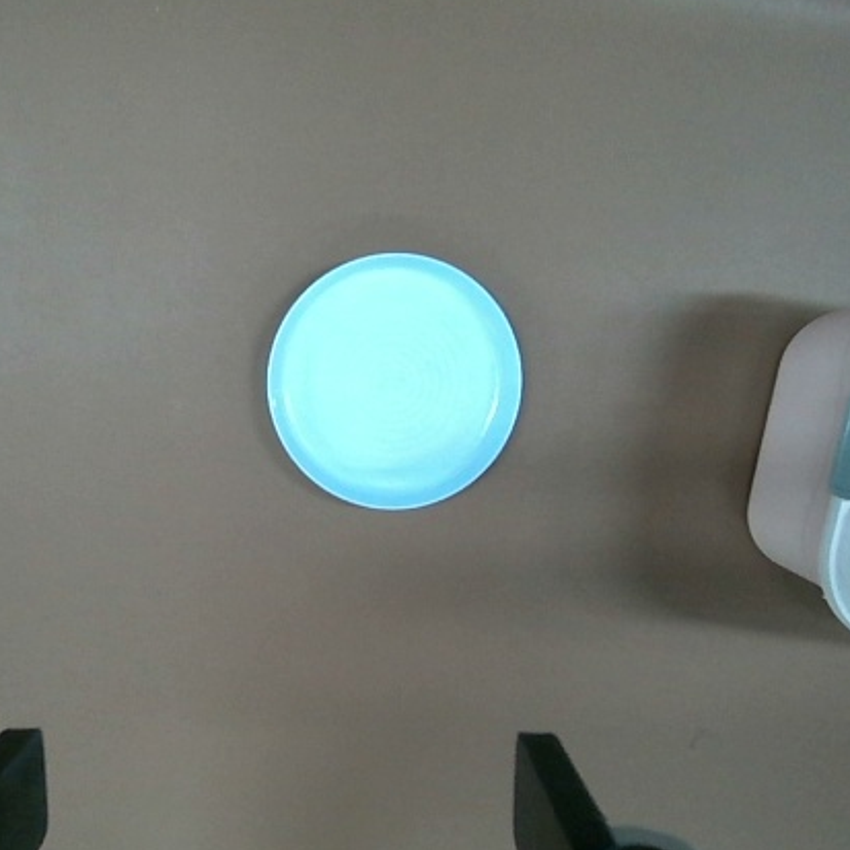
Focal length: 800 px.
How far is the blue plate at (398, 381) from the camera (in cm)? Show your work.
Actual span ~ 18.6 cm
Edges: (394, 254), (394, 509)
Apparent span = 509 - 254 = 255 px
Distance from the camera = focal length * actual span / apparent span = 800 * 18.6 / 255 = 58.4 cm
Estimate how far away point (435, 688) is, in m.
0.632
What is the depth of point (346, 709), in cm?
63.2
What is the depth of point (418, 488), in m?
0.601
